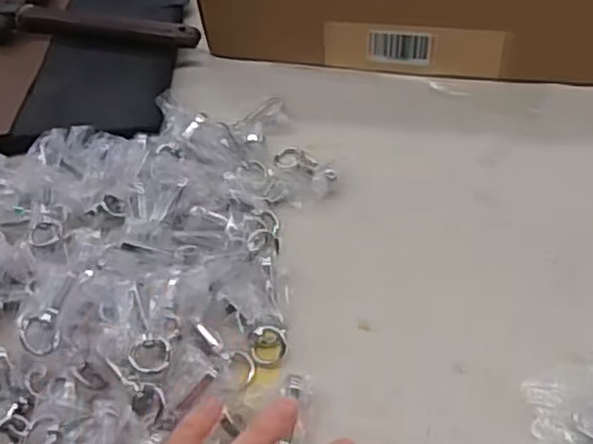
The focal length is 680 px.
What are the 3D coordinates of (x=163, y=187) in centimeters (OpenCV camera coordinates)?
(-8.9, -2.4, 45.9)

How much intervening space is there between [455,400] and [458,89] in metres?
0.253

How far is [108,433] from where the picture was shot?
0.353m

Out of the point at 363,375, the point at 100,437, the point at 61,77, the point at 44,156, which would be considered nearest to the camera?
the point at 100,437

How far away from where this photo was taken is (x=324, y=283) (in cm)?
44.0

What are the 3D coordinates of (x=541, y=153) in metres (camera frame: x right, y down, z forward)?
(0.175, -0.050, 0.488)

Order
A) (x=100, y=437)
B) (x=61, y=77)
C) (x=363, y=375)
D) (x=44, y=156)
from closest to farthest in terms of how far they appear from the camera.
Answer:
(x=100, y=437) → (x=363, y=375) → (x=44, y=156) → (x=61, y=77)

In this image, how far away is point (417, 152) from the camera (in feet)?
1.647

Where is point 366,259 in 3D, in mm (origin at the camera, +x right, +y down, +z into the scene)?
(46, 24, 452)

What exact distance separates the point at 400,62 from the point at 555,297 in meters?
0.228

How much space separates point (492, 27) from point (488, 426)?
0.971 feet

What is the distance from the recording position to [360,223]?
470 mm

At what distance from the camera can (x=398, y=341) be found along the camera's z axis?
417 mm

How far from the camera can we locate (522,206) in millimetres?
462

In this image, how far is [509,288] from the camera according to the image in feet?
1.402

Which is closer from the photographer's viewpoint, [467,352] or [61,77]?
[467,352]

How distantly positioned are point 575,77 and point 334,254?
0.239m

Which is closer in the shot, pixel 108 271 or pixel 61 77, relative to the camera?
pixel 108 271

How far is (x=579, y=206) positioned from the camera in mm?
454

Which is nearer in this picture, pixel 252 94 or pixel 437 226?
pixel 437 226

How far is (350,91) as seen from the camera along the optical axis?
0.543m

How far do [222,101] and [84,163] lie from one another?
0.117m

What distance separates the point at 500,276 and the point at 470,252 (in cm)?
2.5
